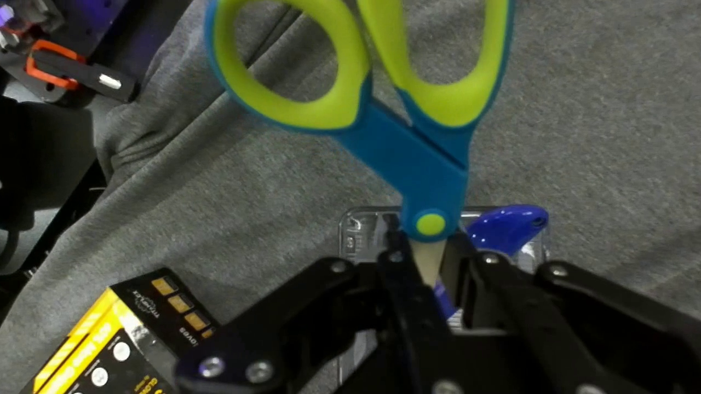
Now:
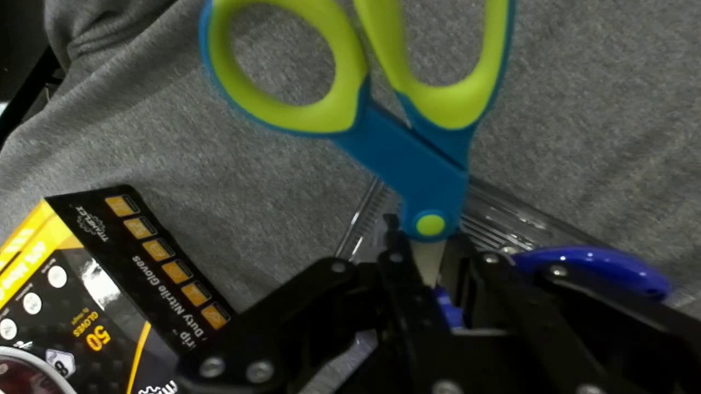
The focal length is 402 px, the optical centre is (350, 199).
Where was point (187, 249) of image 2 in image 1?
[218, 317]
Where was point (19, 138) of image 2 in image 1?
[67, 236]
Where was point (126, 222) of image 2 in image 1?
[169, 299]
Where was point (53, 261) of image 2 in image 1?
[118, 339]
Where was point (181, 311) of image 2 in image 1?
hidden
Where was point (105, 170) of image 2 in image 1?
[143, 251]
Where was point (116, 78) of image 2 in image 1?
[152, 177]
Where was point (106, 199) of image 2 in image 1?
[152, 282]
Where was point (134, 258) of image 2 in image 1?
[181, 330]
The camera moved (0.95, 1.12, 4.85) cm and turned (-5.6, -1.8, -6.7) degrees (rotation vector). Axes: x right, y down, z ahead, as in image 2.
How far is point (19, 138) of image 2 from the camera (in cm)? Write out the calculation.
In image 1: (67, 236)
Lens distortion: small
Without the rotation = (67, 236) rotated by (5.6, 1.8, 6.7) degrees = (85, 165)
Shift in x = 85 − 19 = 66 px
Pixels from centre = 85 − 350 = -265 px
Depth = (focal length × move right − pixels from centre × move ahead) ÷ shift = (402 × 0.95 − (-265) × 4.85) ÷ 66 = (381.9 − (-1285.25)) ÷ 66 = 1667.15 ÷ 66 = 25.3 cm
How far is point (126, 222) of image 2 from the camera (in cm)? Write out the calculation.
In image 1: (169, 299)
Lens distortion: small
Without the rotation = (169, 299) rotated by (5.6, 1.8, 6.7) degrees = (179, 237)
Shift in x = 179 − 126 = 53 px
Pixels from centre = 179 − 350 = -171 px
Depth = (focal length × move right − pixels from centre × move ahead) ÷ shift = (402 × 0.95 − (-171) × 4.85) ÷ 53 = (381.9 − (-829.35)) ÷ 53 = 1211.25 ÷ 53 = 22.9 cm
